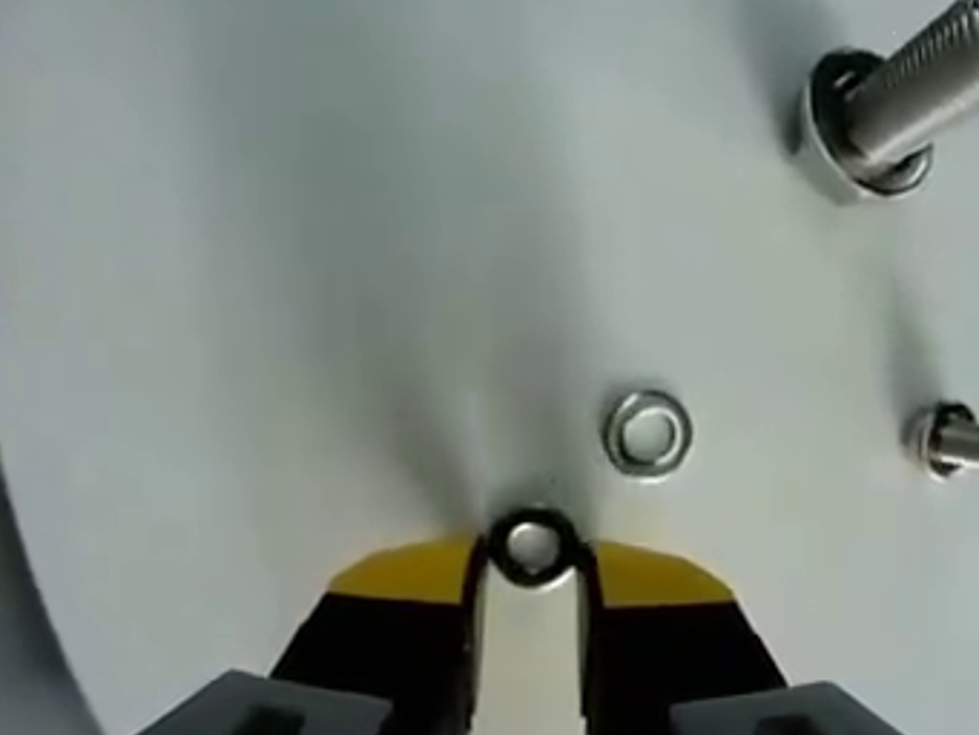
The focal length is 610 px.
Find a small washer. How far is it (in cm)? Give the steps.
Position in the image: (644, 426)
Endpoints: (616, 467), (679, 404)
Apparent size = sqrt((679 - 616)^2 + (467 - 404)^2) = 89 px
Physical size: about 1.8 cm
Distance from the camera = focal length * physical size / apparent size = 610 * 1.8 / 89 = 12.3 cm
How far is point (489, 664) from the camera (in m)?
0.115
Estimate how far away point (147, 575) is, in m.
0.118
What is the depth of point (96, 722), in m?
0.111
